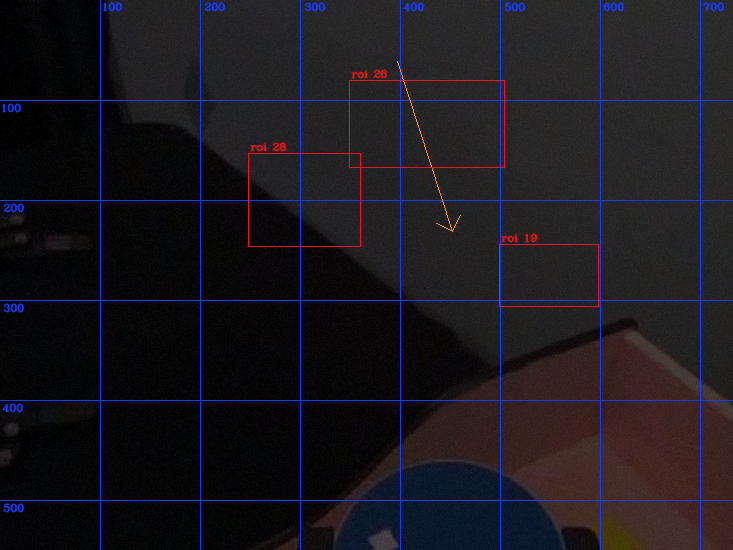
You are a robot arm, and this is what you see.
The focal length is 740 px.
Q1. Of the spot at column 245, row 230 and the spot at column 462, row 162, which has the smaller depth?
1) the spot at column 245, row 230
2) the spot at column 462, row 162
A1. 2

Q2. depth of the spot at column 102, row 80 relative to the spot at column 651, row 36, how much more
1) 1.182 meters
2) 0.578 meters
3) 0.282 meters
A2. 2

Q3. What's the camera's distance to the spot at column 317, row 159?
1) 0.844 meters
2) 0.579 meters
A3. 2

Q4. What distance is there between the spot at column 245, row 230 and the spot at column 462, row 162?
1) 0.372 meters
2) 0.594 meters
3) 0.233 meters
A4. 3

